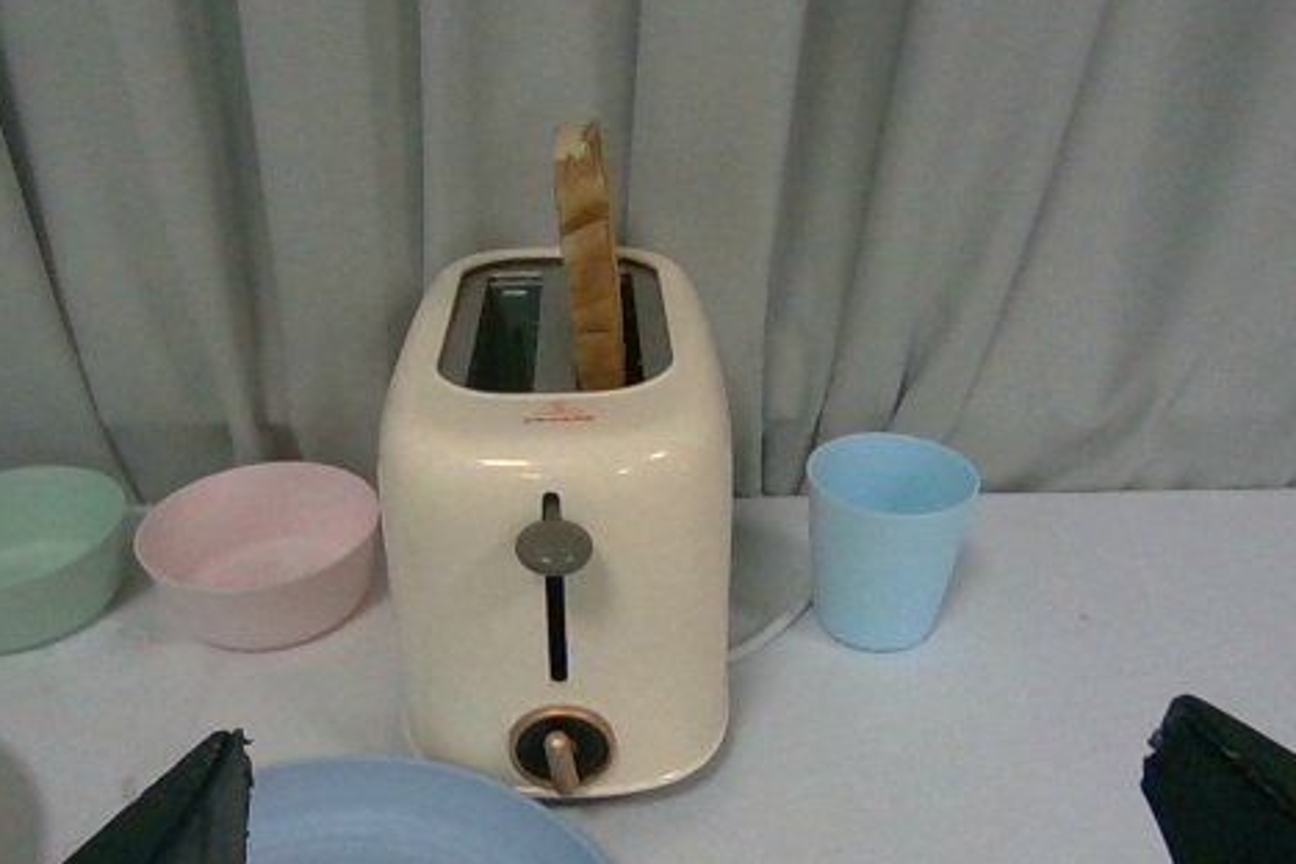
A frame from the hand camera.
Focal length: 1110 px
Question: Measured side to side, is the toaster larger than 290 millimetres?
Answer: No.

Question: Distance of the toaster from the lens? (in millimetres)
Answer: 363

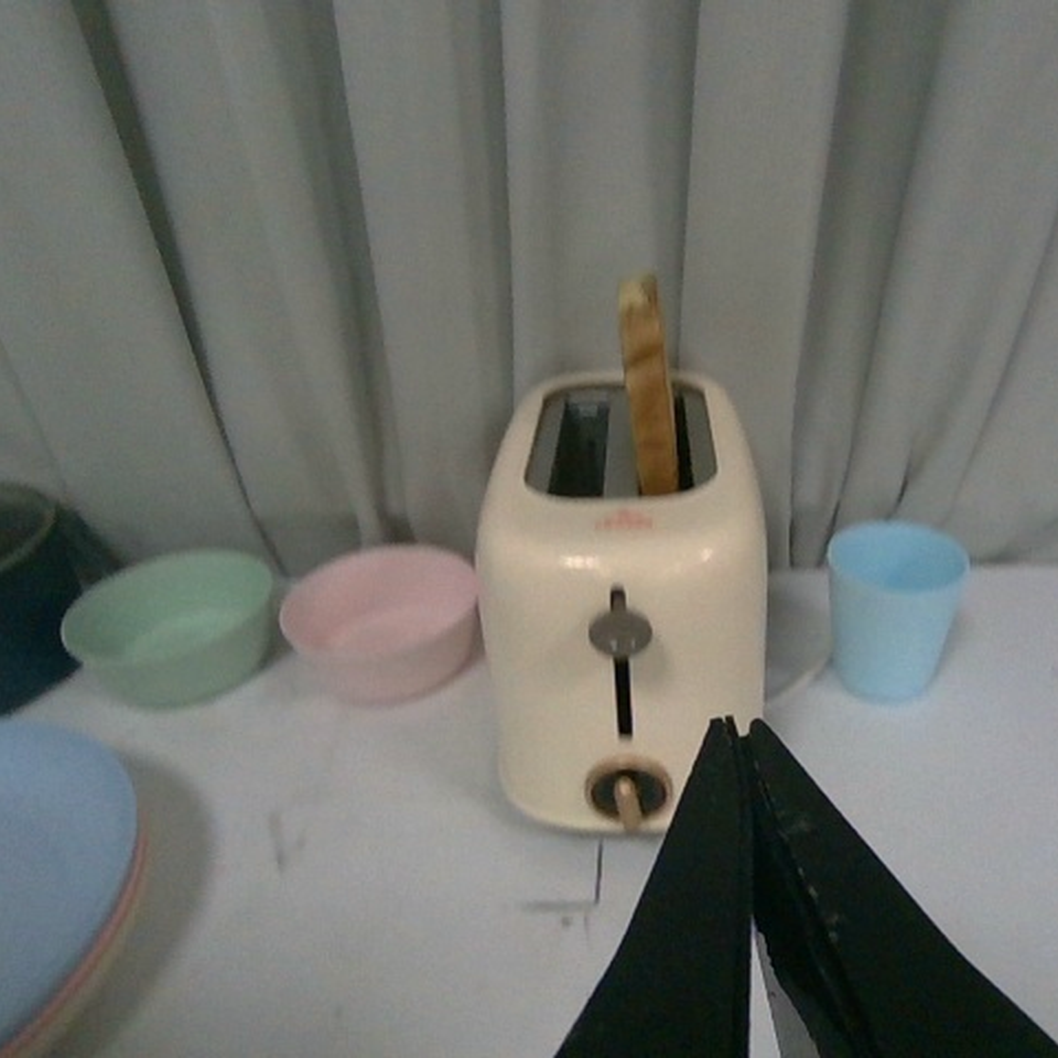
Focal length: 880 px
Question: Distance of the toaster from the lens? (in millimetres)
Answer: 348

